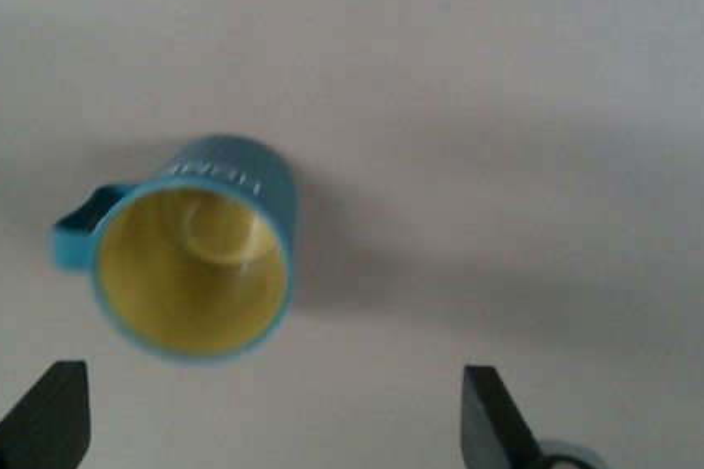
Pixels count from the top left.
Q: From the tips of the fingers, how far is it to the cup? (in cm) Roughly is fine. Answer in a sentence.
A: The gap between the jaw tips and the cup is about 19 cm.
